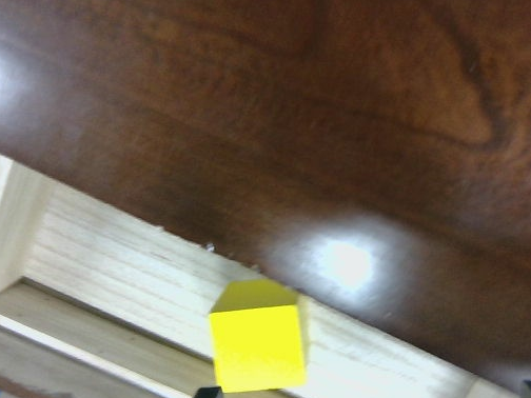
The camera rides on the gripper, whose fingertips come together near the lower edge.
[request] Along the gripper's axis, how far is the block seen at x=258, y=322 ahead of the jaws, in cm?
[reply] around 11.1 centimetres
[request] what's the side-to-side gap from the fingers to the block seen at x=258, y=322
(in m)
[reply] left by 0.053 metres
